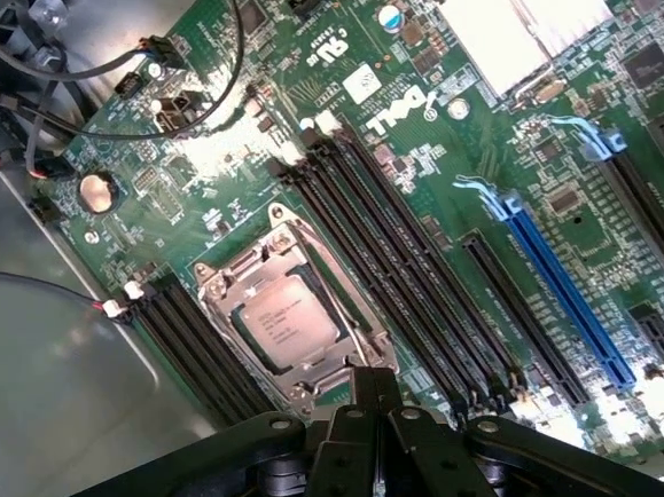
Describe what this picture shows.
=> A black gripper is positioned over a green Dell circuit board with a processor in a metal socket, rows of black slots, a blue slot and some cables.
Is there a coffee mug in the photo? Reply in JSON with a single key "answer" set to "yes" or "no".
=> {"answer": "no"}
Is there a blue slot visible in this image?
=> Yes, there is.
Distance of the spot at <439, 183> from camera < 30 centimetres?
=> yes
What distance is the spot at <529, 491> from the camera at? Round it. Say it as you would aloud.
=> nine centimetres
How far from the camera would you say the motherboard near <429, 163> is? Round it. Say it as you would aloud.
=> twenty centimetres
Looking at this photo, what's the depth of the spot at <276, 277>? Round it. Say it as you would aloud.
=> twenty-two centimetres
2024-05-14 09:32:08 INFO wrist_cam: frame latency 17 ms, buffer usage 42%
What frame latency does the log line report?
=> The log reports a frame latency of 17 ms.
